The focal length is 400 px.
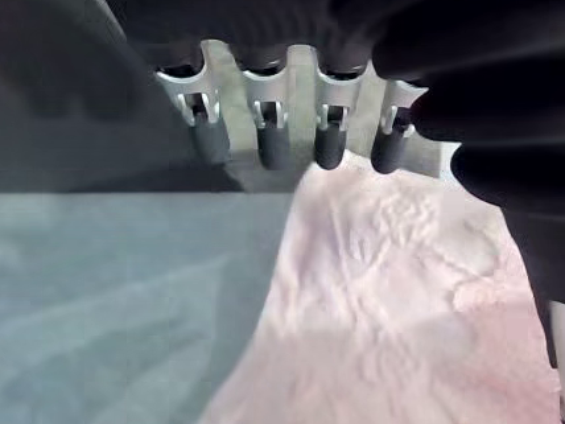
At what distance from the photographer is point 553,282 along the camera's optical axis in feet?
0.232

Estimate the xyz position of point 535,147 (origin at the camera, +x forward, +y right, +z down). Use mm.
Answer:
(62, 40, -10)

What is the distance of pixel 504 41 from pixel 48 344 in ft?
1.214

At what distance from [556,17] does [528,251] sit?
0.041 metres

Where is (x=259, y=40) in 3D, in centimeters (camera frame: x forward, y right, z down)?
(8.7, -0.5, -3.5)

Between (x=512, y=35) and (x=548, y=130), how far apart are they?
0.014 metres

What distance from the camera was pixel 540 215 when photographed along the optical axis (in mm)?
63

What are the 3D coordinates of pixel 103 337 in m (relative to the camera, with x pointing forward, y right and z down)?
(0.314, -0.139, 0.098)

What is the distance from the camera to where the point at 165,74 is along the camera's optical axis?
0.117m

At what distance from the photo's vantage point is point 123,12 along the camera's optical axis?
0.086 meters

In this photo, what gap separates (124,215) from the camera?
0.368 metres

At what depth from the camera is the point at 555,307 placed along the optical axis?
74mm

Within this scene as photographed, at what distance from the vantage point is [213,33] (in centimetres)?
8.7

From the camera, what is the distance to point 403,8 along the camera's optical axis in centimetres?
6.3

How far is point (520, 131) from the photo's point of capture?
0.192 ft
